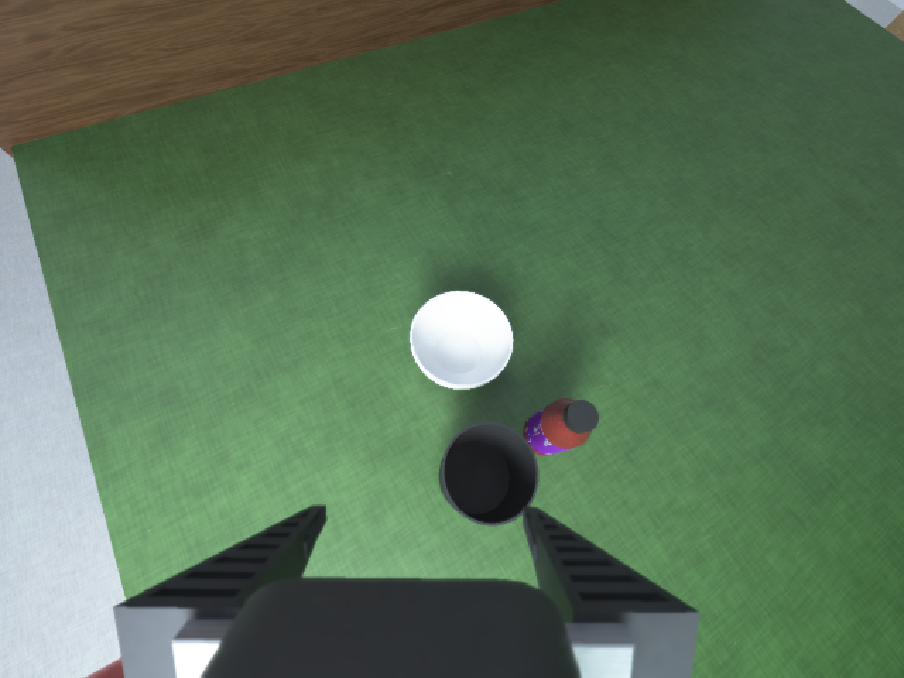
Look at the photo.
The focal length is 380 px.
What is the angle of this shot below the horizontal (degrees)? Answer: 67 degrees.
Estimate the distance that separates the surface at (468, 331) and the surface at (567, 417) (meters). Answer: 0.193 metres.
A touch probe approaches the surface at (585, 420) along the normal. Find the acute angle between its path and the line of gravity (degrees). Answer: 0 degrees.
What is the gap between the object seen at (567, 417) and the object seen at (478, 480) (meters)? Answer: 0.028 metres.
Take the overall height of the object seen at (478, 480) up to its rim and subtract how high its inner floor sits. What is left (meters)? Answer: 0.098 metres.
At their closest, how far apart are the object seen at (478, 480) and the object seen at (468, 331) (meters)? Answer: 0.049 metres.
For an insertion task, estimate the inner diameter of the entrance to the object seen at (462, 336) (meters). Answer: 0.118 metres.
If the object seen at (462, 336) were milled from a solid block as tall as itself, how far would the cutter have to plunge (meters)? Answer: 0.050 metres.
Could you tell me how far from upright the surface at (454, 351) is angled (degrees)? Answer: 90 degrees.
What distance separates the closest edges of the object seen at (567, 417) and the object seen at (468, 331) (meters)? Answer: 0.062 metres.
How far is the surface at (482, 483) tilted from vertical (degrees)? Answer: 90 degrees.
